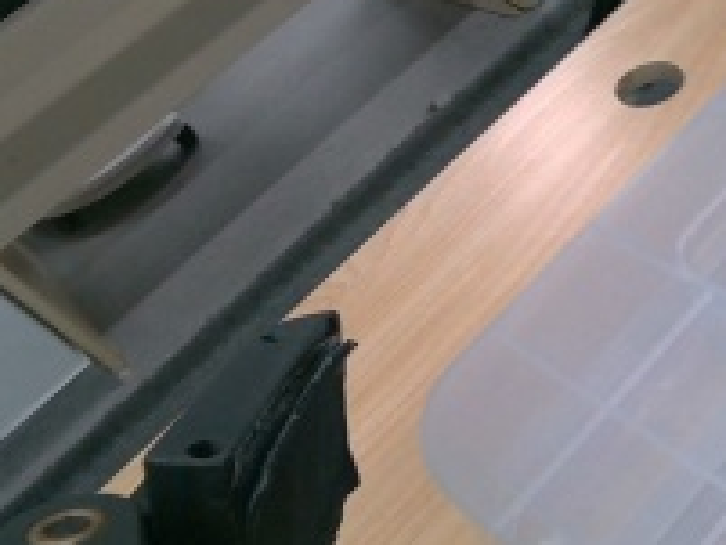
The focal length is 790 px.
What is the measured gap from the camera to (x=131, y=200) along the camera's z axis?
6.415 feet

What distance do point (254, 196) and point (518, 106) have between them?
3.957 feet

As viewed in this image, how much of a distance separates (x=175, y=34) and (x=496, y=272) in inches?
42.12

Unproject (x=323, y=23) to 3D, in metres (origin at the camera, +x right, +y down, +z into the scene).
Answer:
(-0.091, -0.644, 2.123)

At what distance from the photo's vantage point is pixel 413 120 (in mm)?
1682

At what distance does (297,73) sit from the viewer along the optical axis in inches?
78.93

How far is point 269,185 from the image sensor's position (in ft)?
5.751

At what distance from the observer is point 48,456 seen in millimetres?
1503

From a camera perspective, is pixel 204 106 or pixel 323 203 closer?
pixel 323 203

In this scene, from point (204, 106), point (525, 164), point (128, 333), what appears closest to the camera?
point (525, 164)

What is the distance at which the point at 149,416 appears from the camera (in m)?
1.455

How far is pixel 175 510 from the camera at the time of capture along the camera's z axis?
71mm

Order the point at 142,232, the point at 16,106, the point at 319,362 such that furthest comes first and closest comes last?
the point at 142,232
the point at 16,106
the point at 319,362

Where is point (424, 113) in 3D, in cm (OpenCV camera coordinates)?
(13.6, -33.4, 168.4)

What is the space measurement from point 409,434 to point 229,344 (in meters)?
1.076

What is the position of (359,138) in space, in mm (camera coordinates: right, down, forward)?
(1, -283, 1721)

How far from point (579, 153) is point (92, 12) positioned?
3.368 feet

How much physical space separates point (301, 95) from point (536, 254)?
59.92 inches

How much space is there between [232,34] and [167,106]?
0.560 ft

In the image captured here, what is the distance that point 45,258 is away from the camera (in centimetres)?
195.5

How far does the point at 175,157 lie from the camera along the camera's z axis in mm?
1999

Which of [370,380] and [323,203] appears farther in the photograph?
[323,203]

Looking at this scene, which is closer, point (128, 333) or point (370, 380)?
point (370, 380)
